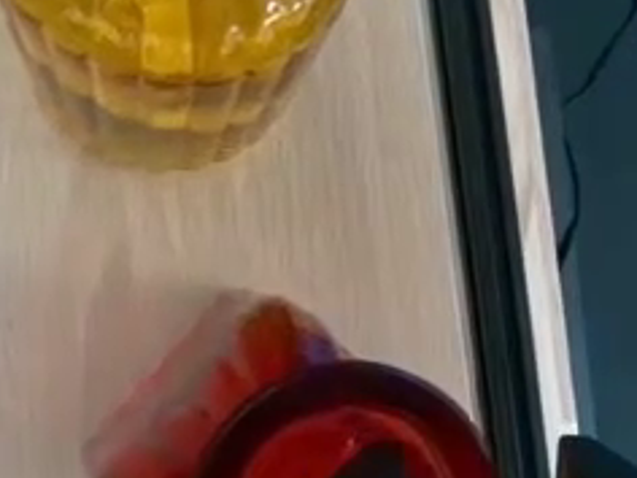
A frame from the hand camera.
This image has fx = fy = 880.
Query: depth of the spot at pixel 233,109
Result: about 0.161 meters
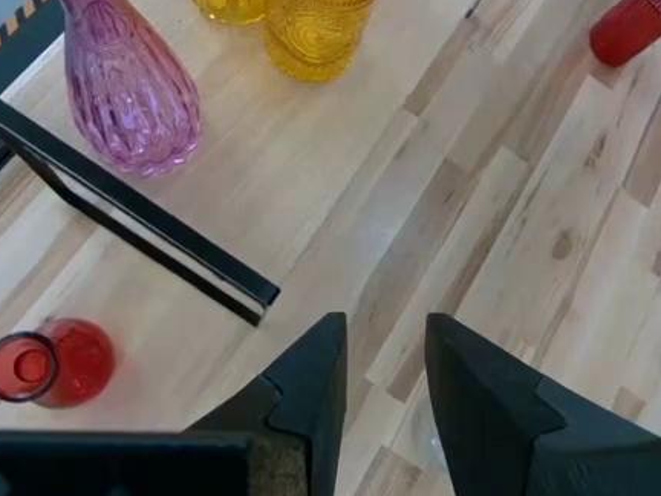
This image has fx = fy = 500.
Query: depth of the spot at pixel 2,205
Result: about 0.425 meters
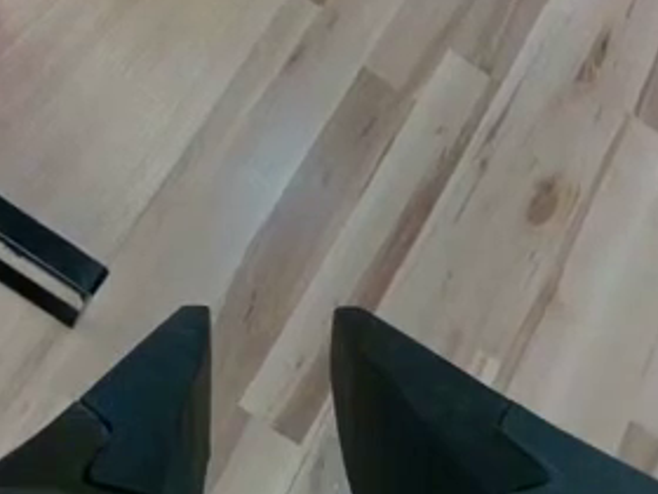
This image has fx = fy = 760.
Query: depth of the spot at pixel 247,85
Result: about 0.481 meters
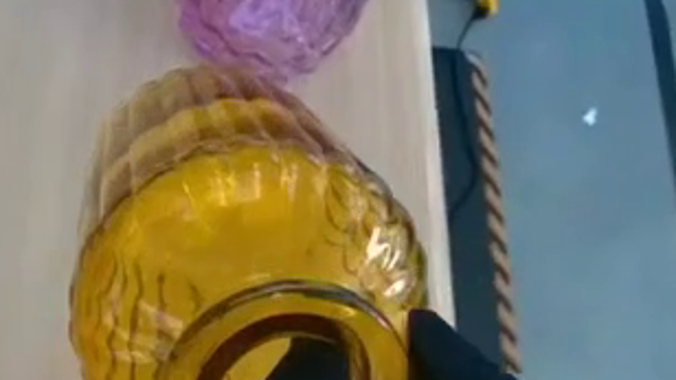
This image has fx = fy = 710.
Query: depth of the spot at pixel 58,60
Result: about 0.253 meters
